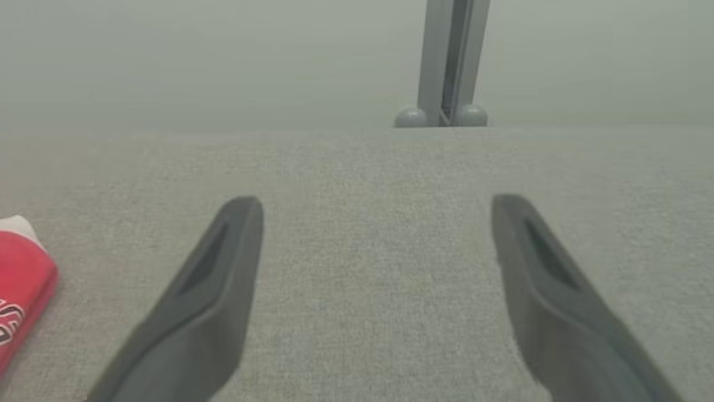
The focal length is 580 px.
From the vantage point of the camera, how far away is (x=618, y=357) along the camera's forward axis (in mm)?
71

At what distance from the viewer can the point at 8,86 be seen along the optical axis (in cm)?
65.9

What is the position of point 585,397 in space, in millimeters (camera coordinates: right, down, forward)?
(28, 24, 71)

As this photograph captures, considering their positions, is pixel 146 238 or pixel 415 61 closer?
pixel 146 238

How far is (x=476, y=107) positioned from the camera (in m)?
0.717

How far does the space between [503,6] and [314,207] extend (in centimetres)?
43.4

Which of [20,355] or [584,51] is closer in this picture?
[20,355]

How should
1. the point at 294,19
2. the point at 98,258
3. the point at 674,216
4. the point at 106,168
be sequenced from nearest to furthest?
the point at 98,258
the point at 674,216
the point at 106,168
the point at 294,19

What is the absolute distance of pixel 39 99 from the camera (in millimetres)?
669

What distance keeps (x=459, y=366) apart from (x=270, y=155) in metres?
0.196

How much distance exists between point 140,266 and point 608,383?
9.81 inches

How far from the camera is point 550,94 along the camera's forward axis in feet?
2.316

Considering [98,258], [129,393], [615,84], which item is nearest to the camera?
[129,393]

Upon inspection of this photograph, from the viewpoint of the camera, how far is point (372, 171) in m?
0.359

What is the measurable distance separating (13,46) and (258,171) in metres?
0.442

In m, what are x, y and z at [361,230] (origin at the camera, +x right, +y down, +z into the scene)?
(0.003, 0.016, 0.302)

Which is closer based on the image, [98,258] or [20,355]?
[20,355]

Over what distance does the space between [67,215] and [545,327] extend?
29.7 centimetres

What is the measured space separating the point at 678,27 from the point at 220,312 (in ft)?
2.399

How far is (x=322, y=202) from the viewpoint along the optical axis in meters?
0.326

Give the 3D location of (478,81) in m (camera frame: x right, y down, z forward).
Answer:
(0.151, -0.146, 0.697)

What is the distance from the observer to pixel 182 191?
0.337 metres

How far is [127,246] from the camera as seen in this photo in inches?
11.49
